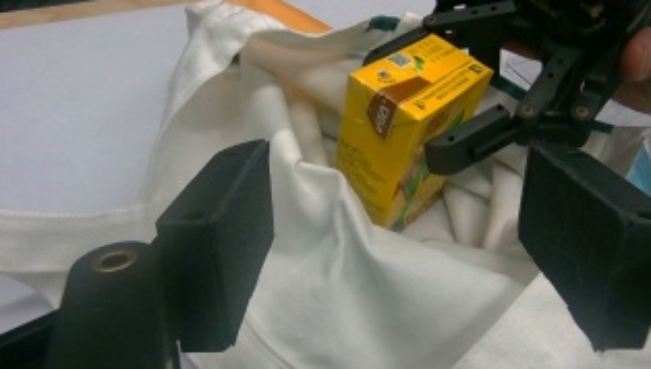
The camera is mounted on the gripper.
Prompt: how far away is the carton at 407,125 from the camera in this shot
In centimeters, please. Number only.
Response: 19.5

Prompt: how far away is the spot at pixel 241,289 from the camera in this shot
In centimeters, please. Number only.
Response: 8.6

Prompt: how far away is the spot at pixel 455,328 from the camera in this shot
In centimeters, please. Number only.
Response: 18.7

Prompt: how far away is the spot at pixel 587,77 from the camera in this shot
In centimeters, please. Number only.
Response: 19.5

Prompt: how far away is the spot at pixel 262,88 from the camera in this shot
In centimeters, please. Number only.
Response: 25.3

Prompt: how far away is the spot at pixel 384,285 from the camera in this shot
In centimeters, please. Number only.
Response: 19.4

